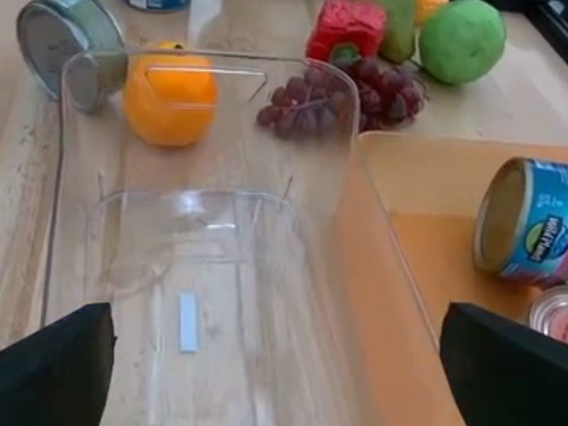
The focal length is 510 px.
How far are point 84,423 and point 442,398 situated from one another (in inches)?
10.22

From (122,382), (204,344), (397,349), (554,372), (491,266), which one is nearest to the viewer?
(554,372)

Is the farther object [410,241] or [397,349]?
[410,241]

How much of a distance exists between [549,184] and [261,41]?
310mm

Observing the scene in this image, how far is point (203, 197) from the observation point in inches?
14.33

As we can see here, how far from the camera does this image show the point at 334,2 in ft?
1.55

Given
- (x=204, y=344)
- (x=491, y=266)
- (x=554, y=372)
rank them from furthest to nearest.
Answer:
1. (x=491, y=266)
2. (x=204, y=344)
3. (x=554, y=372)

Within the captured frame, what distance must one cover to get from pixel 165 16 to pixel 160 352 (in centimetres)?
37.0

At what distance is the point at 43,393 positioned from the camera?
0.227 feet

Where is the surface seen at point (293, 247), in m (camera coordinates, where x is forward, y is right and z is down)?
(0.351, 0.005, 0.024)

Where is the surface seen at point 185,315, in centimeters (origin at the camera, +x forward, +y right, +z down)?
(29.7, -5.9, 6.1)

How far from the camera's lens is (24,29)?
1.147 feet

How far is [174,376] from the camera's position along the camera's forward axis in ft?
0.89

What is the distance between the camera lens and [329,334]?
12.29 inches

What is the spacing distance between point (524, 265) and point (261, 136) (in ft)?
0.69

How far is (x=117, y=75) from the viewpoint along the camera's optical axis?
1.099 ft

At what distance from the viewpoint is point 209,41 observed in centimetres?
50.2

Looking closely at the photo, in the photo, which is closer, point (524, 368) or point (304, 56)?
point (524, 368)

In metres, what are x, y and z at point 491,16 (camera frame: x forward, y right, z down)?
(0.498, 0.187, -0.179)

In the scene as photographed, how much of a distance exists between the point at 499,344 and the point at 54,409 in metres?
0.07

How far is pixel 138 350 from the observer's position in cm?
27.5

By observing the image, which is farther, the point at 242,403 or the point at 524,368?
the point at 242,403

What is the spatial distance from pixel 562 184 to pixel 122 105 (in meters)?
0.29
